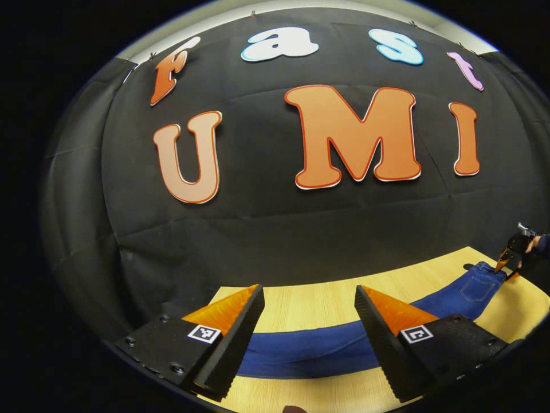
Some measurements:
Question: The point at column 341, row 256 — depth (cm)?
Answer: 39.5

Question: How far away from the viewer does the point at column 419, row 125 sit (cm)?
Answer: 27.5

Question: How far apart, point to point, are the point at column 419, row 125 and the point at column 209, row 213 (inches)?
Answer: 20.8

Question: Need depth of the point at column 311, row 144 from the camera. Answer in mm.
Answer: 327

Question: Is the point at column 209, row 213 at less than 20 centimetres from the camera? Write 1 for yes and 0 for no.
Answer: 0

